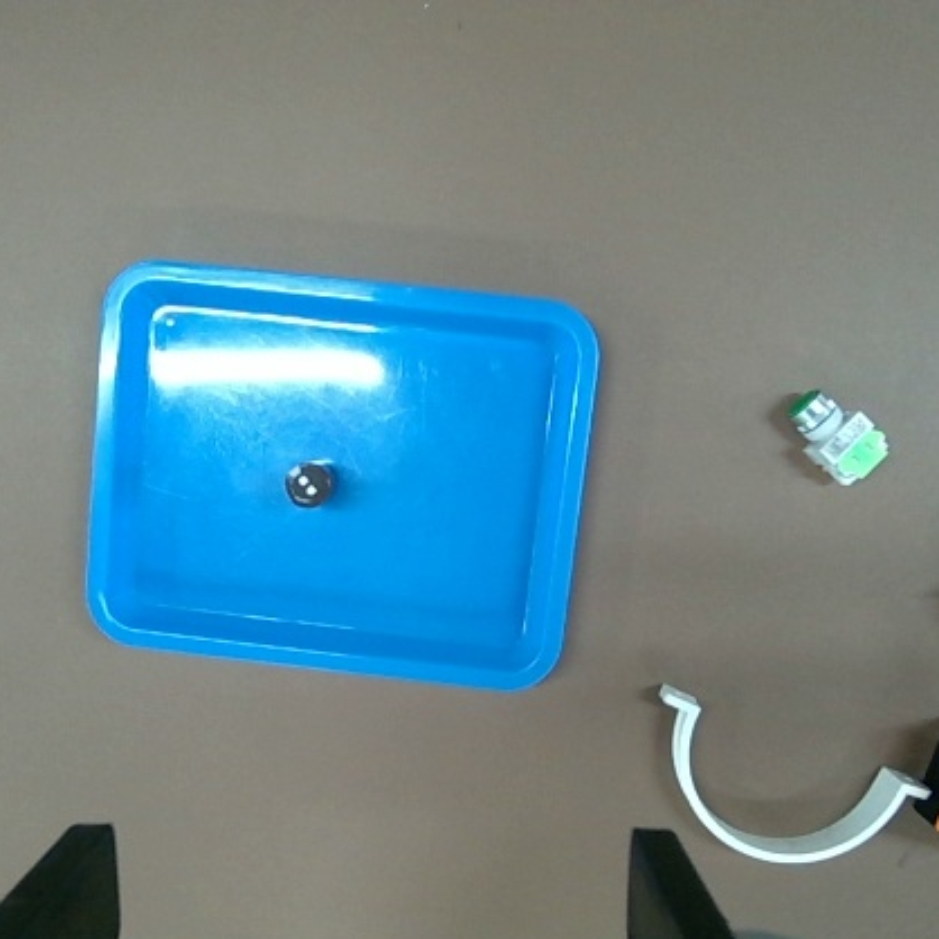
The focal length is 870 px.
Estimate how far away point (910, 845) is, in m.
0.633
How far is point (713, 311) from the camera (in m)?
0.593
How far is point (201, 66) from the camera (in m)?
0.587
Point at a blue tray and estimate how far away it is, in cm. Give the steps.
Pixel: (443, 403)
Endpoints: (95, 447), (577, 500)
Size in the image = √((577 − 95)² + (500 − 447)²) = 485 px
Physical size ≈ 33.2 cm
Depth = focal length × physical size ÷ size in the image = 870 × 33.2 ÷ 485 = 59.6 cm
